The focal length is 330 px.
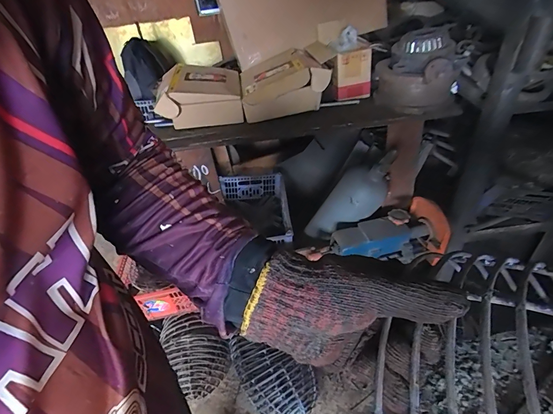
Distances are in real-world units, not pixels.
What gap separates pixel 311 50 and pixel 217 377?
116.7cm

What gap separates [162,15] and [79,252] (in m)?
1.837

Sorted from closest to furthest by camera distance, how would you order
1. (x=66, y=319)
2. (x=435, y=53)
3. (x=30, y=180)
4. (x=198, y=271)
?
(x=30, y=180)
(x=66, y=319)
(x=198, y=271)
(x=435, y=53)

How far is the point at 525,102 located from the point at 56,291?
4.113ft

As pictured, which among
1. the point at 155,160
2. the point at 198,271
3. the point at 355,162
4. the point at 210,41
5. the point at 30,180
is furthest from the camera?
the point at 210,41

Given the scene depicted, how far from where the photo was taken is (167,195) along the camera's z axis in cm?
28.3

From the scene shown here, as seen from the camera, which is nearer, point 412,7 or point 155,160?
point 155,160

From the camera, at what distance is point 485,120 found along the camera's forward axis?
3.872 ft

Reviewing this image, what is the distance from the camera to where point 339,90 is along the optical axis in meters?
1.082

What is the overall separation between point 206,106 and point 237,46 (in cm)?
31.4

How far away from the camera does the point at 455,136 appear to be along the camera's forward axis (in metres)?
1.363

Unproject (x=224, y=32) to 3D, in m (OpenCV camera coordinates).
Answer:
(-0.269, -0.901, 1.710)

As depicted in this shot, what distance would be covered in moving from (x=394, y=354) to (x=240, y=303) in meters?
0.112

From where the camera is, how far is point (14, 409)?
0.550 feet

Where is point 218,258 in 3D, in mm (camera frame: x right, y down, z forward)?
(-45, 40, 257)

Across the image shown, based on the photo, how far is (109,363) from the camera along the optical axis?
0.694 feet

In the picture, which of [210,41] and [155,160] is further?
[210,41]

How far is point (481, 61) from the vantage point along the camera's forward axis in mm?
1126

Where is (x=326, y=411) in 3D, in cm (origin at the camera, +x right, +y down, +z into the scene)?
(16.4, 67.0, 108.5)

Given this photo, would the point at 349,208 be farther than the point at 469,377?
Yes

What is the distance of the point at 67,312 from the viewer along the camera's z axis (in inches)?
8.25

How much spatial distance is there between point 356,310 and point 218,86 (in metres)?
0.925

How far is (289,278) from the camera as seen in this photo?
23.6 centimetres
